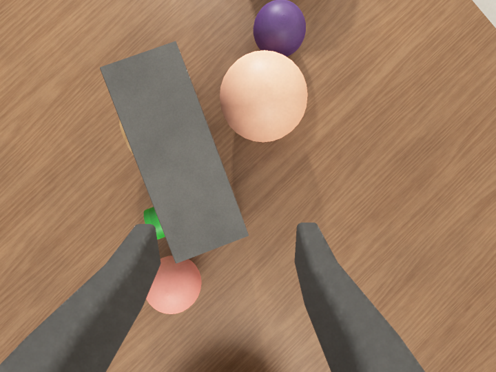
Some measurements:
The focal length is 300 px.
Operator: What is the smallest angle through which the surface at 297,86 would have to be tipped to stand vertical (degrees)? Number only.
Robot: 50
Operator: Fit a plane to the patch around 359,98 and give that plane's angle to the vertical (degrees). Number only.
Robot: 90
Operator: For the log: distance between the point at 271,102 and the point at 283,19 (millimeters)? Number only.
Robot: 71
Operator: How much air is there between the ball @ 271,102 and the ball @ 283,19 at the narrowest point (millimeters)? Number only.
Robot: 7
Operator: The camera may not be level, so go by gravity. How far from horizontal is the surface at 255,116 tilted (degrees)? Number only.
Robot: 38
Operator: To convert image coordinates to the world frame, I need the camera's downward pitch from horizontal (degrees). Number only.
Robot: 86
